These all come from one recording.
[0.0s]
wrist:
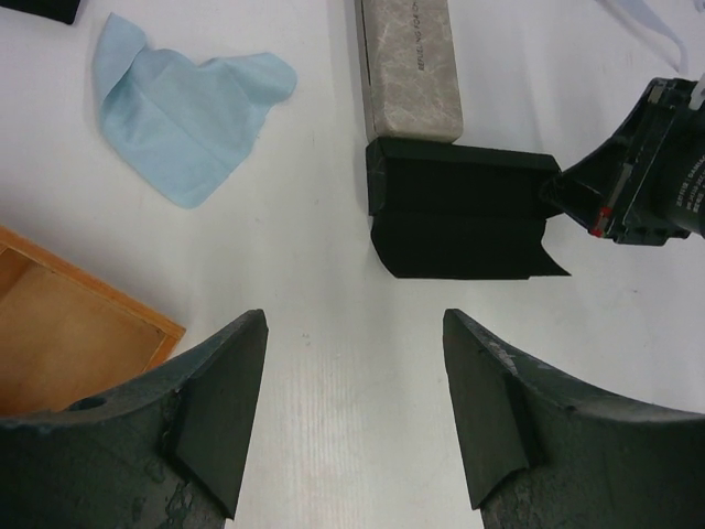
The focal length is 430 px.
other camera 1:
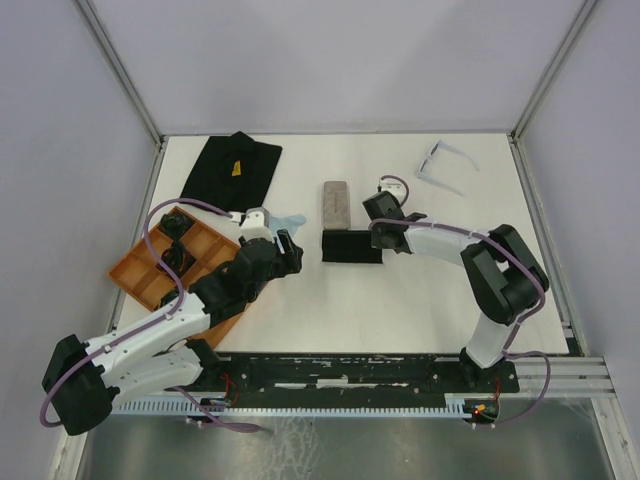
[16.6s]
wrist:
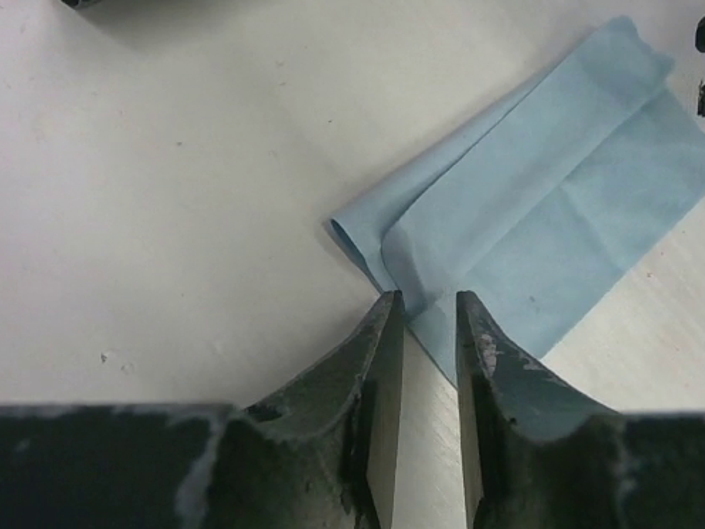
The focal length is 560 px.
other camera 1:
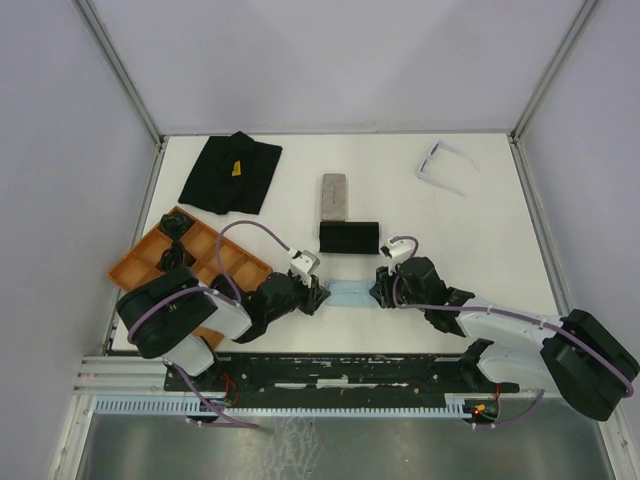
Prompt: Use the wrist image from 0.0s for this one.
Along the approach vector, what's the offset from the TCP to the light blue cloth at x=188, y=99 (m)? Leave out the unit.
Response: 0.163

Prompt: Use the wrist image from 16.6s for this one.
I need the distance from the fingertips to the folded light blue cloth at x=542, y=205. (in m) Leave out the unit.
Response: 0.055

